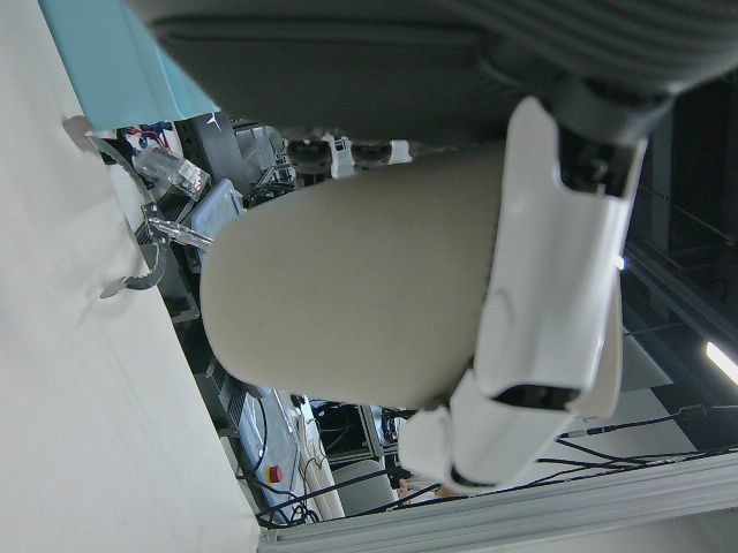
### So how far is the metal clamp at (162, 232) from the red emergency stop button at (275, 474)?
roughly 0.546 m

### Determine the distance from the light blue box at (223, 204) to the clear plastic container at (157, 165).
That's roughly 0.105 m.

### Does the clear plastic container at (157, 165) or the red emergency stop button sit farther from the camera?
The red emergency stop button, it's more distant.

